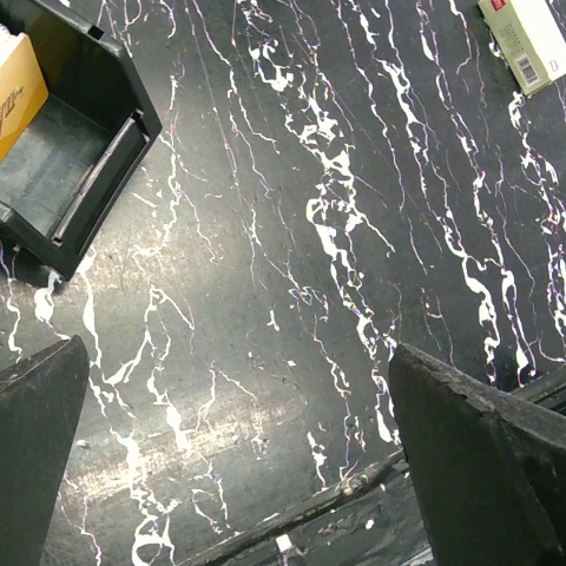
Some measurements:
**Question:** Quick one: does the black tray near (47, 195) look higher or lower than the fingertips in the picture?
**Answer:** Higher.

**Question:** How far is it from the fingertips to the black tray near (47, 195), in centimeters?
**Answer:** 22.9 cm.

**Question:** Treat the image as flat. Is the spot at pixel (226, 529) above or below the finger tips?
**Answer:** Below.

